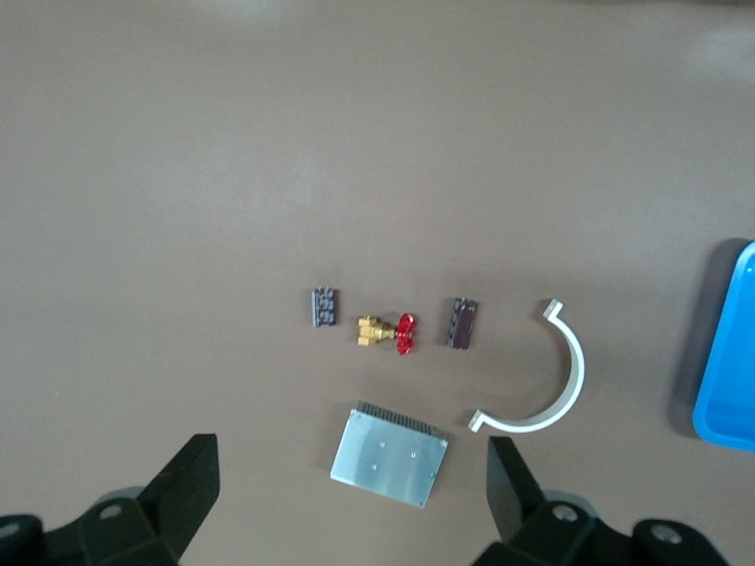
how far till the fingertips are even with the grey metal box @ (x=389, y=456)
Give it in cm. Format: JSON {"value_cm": 40.5}
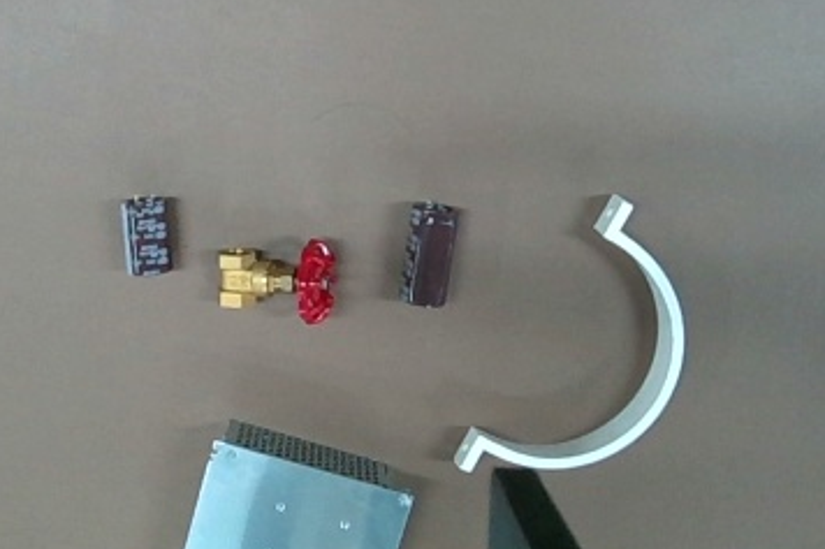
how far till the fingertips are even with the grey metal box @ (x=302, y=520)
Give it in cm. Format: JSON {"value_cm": 38.3}
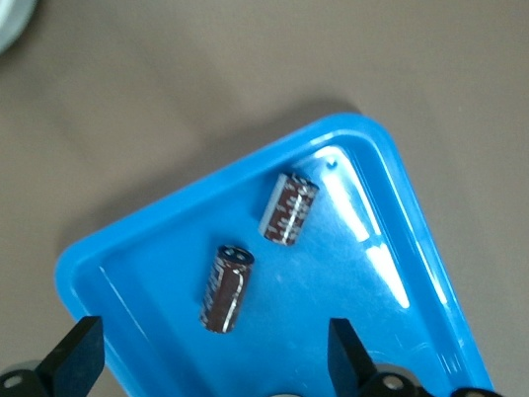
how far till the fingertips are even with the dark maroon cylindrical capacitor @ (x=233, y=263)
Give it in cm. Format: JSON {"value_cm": 10.7}
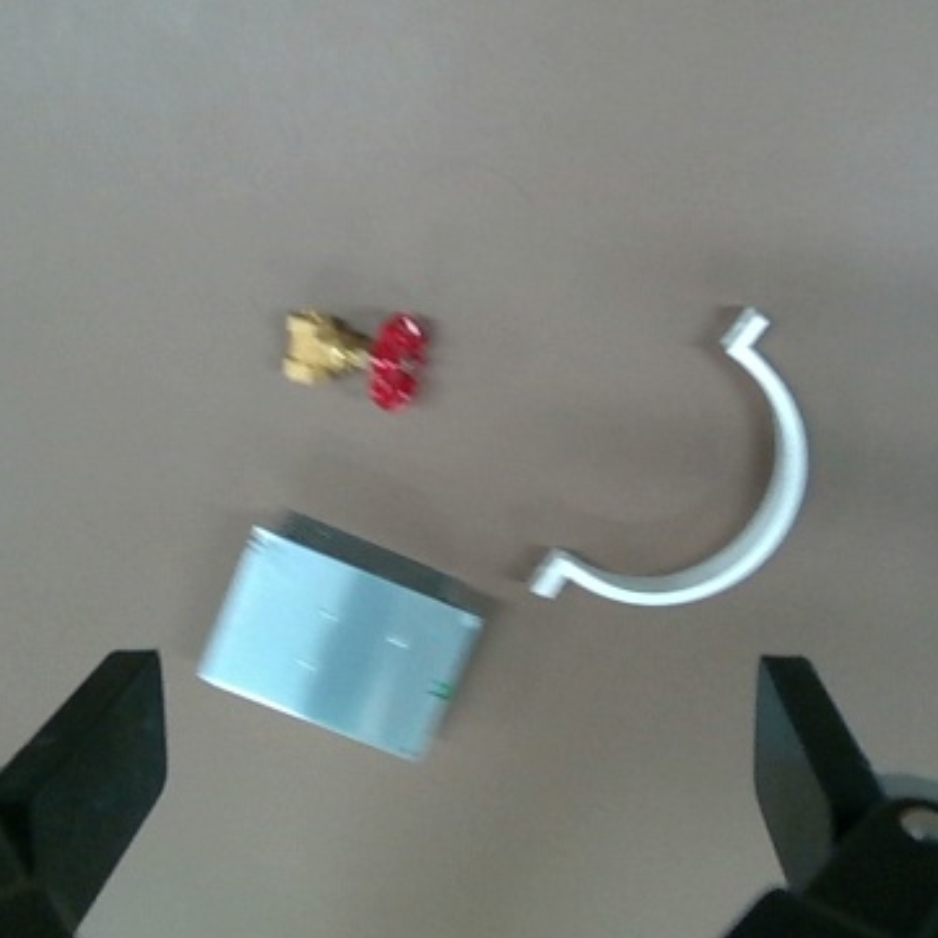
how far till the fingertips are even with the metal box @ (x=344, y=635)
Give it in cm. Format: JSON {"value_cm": 37.9}
